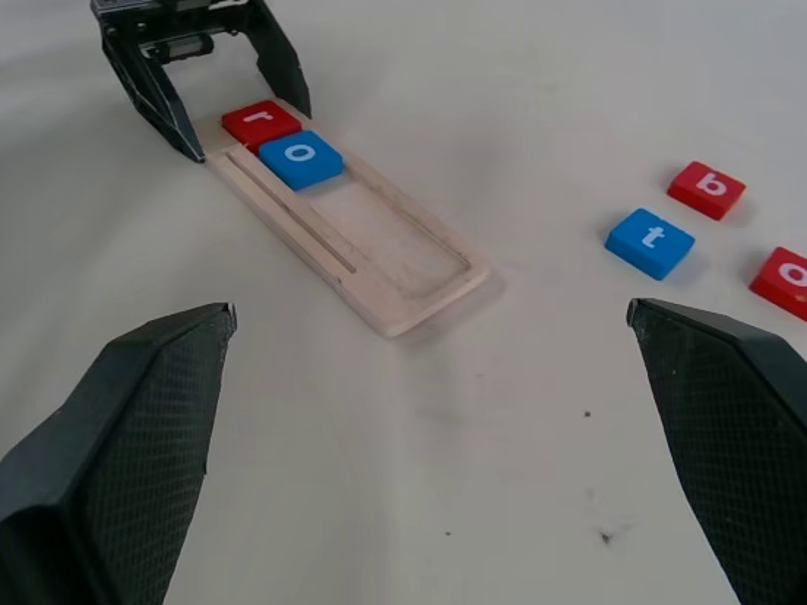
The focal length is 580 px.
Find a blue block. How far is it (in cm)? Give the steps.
Pixel: (646, 241)
Edges: (619, 224), (679, 261)
Size in the image = √((679 − 619)² + (261 − 224)²) = 70 px
Actual size ≈ 3.1 cm
Distance from the camera = focal length × actual size / size in the image = 580 × 3.1 / 70 = 25.7 cm
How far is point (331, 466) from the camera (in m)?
0.19
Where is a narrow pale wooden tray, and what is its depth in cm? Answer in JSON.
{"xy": [391, 259], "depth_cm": 25.9}
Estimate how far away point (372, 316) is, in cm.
23.5
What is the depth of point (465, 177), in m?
0.30
